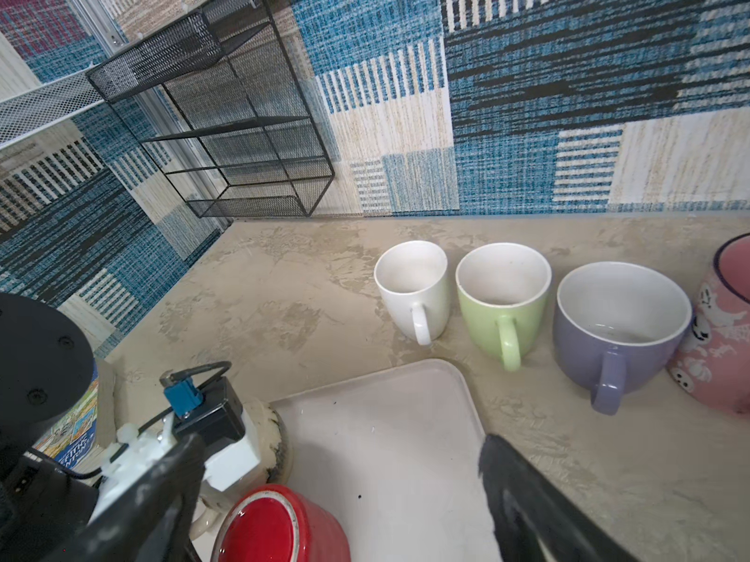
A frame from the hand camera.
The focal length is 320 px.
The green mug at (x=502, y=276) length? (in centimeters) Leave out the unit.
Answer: 10.8
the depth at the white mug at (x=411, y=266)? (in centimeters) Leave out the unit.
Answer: 39.5
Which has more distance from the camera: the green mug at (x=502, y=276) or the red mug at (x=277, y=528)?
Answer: green mug
